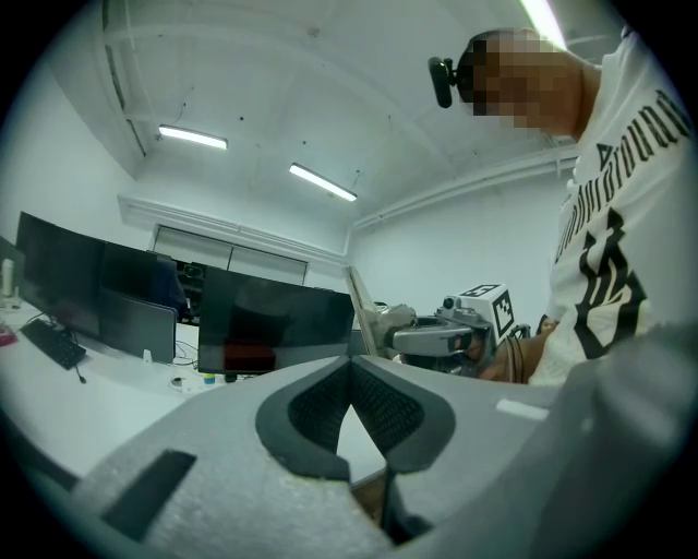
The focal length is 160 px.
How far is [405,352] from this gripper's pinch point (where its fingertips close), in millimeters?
91

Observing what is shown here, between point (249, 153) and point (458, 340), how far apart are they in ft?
12.396

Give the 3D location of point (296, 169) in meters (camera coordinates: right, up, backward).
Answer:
(-0.812, 1.638, -2.180)

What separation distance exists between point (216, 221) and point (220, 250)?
0.760 meters

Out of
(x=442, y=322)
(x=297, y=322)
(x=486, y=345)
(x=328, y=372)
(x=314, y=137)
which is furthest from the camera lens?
(x=314, y=137)

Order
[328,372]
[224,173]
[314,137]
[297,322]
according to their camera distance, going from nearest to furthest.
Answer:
1. [328,372]
2. [297,322]
3. [314,137]
4. [224,173]

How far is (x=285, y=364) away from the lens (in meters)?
0.591

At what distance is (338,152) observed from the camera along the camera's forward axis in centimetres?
239.4

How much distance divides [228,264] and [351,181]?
3.181 meters

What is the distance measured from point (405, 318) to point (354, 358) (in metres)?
0.104

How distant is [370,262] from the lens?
356.9 centimetres

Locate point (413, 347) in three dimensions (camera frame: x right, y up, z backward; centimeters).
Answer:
(7.3, -8.0, -17.2)

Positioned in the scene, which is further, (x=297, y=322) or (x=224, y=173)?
(x=224, y=173)

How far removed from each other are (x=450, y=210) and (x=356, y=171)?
1.828 metres

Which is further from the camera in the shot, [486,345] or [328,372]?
[486,345]

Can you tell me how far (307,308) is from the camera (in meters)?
0.639

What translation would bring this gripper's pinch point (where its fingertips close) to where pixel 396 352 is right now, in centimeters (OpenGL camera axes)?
(4.8, -3.6, -7.4)

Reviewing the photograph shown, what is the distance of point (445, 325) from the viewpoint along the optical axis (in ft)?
0.648

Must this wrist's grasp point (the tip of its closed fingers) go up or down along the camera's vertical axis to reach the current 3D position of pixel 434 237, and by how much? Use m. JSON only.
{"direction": "up", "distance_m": 0.711}

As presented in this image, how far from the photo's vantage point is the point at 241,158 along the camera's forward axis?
2439 mm

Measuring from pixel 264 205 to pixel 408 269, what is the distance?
3174mm

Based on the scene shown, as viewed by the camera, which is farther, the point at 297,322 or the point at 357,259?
the point at 357,259

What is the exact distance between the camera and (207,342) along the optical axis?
1.403ft

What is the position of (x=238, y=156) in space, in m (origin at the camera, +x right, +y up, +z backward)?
(-2.128, 2.315, -2.374)

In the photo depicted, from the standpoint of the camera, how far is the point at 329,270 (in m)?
4.300

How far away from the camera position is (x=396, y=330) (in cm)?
18.2

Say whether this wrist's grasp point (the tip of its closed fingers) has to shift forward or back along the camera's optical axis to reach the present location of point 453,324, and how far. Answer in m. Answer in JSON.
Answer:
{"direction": "forward", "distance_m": 0.083}
